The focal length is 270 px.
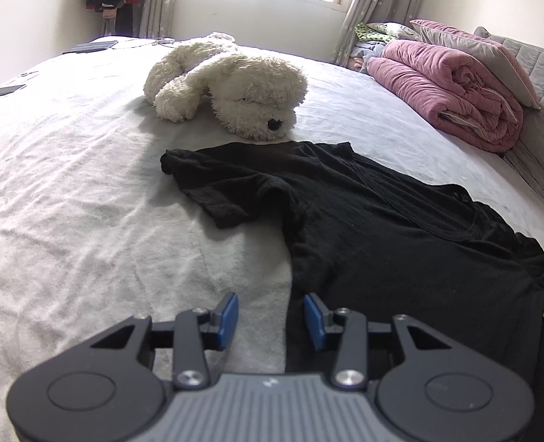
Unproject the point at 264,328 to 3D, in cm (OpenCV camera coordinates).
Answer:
(-0.5, 6.4, 15.2)

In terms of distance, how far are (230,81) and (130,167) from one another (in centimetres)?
15.6

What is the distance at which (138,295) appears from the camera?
0.485ft

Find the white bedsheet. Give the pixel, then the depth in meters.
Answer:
(74, 215), 0.178 meters

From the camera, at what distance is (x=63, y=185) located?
0.200 m

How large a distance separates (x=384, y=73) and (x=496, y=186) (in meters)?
0.741

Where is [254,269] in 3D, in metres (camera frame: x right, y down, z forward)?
(-0.012, 0.033, 0.183)

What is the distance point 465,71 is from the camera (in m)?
0.631

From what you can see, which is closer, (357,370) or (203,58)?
(357,370)

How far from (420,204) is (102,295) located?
341 millimetres

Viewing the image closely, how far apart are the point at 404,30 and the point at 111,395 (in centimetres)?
196.5

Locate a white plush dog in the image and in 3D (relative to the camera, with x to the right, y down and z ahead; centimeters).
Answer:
[230,85], at (-5.0, -16.5, 29.8)

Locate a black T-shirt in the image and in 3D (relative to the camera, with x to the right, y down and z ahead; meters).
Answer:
[382, 234], at (0.103, 0.011, 0.239)

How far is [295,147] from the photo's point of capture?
0.314 meters

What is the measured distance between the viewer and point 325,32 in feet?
6.001

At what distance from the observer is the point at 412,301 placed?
186 mm

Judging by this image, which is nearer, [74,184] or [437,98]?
[74,184]

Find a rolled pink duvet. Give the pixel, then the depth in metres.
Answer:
(454, 85), 0.675 metres

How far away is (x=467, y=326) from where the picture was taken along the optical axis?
17.5cm

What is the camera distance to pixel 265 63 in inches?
11.47

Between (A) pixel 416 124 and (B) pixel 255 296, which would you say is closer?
(B) pixel 255 296
